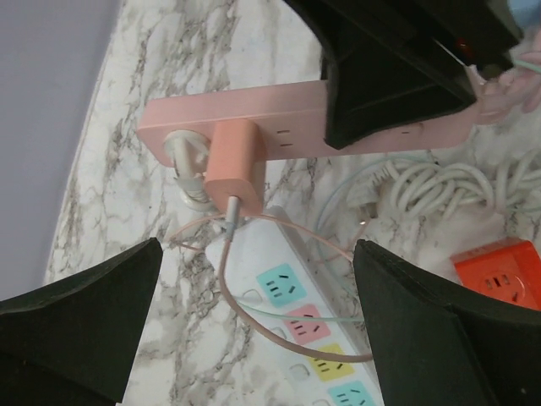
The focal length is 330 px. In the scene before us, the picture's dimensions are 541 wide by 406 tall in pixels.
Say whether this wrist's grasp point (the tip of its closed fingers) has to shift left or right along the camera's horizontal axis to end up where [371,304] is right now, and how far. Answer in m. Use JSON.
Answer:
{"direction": "right", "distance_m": 0.043}

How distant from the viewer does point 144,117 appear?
0.678 feet

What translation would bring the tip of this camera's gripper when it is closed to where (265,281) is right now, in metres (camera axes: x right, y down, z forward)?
(-0.001, 0.047, 0.144)

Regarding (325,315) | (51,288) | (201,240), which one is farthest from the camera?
(201,240)

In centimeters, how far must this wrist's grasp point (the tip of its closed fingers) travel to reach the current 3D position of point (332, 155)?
9.7

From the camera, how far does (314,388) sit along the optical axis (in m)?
0.31

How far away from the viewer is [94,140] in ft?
1.80

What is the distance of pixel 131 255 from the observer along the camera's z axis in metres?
0.12

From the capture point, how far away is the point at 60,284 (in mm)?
93

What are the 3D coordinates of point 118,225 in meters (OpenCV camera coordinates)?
(-0.243, 0.029, 0.520)

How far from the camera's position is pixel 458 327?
68 millimetres

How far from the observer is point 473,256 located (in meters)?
0.28

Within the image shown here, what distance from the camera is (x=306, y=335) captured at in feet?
0.96

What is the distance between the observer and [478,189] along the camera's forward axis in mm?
296

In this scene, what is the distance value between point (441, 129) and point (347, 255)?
0.21m

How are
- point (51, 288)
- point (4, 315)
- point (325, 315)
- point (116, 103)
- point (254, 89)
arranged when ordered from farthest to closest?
point (116, 103) → point (325, 315) → point (254, 89) → point (51, 288) → point (4, 315)

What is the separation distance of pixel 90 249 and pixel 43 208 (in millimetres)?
116

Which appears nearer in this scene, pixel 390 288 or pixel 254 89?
pixel 390 288

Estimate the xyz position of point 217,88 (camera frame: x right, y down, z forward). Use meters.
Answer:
(-0.075, -0.162, 0.450)

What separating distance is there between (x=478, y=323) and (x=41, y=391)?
9.2 centimetres

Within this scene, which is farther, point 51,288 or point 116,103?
point 116,103

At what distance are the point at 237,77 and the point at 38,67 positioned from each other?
0.989 ft

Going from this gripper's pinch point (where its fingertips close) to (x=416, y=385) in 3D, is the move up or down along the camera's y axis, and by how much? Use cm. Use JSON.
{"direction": "down", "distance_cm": 2.9}

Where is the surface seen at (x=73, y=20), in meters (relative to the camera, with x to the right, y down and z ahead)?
(-0.302, -0.283, 0.497)

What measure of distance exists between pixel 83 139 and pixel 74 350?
57.0 centimetres

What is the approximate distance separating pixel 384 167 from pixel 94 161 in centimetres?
46.2
